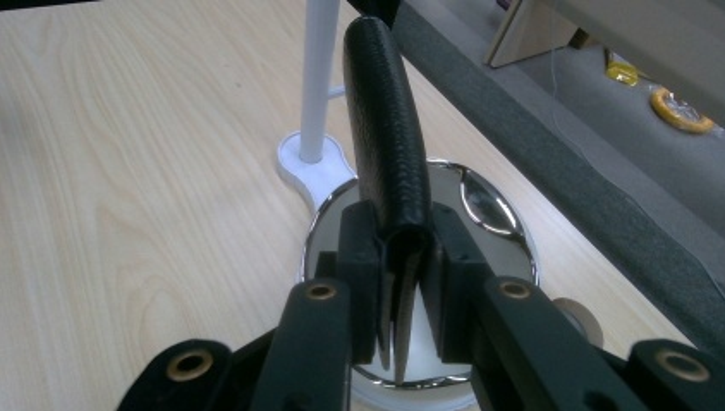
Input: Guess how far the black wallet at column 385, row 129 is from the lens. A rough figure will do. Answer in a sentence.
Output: The depth of the black wallet at column 385, row 129 is 9 centimetres.
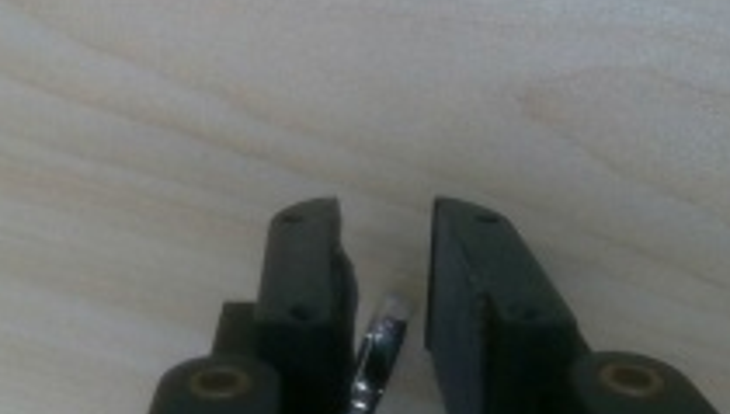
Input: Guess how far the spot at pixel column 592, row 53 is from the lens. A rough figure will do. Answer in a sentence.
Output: The depth of the spot at pixel column 592, row 53 is 12 centimetres.
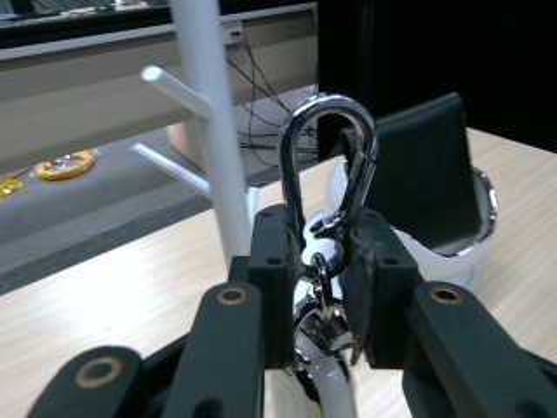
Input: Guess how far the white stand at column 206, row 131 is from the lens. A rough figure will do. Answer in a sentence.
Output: The depth of the white stand at column 206, row 131 is 19 centimetres.
